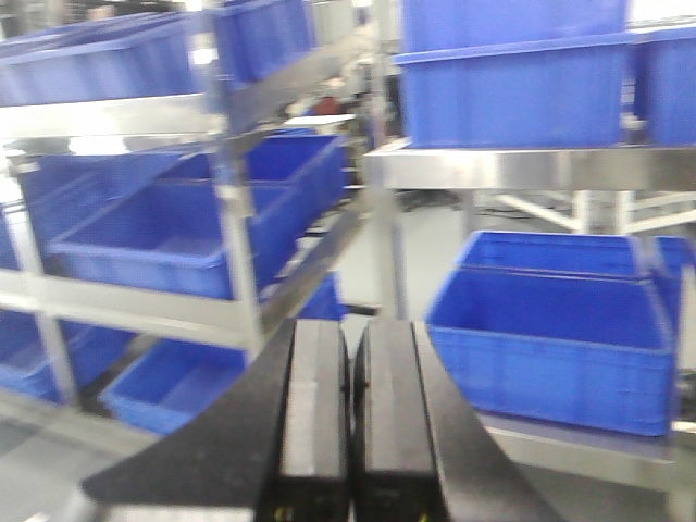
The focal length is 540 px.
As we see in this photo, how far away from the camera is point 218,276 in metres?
1.141

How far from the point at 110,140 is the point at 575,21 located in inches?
35.39

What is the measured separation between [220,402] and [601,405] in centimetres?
102.6

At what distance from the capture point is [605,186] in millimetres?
753

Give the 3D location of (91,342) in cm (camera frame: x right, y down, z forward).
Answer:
(-73.7, 32.3, 163.0)

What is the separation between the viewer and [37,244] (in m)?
1.389

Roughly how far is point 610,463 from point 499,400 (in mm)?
215

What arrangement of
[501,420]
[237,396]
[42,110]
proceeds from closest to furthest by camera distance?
[237,396] → [501,420] → [42,110]

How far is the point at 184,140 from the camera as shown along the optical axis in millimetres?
1049

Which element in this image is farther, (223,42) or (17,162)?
(17,162)

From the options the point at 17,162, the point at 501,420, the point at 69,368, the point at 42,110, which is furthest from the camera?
the point at 69,368

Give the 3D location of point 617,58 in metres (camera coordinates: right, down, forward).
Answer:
(0.386, -0.243, 0.746)

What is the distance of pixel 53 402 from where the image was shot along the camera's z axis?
160.5cm

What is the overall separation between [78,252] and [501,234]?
1023mm

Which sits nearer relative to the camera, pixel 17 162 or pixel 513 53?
pixel 513 53

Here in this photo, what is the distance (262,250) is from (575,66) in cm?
70.6

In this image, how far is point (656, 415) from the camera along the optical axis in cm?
87.0

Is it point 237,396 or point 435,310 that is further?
point 435,310

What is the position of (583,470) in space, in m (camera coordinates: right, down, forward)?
(0.404, 0.386, 0.884)

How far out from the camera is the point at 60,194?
1508 millimetres

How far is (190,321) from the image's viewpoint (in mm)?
1226

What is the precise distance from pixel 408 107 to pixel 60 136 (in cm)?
80.9

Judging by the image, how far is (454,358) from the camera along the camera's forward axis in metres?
1.041
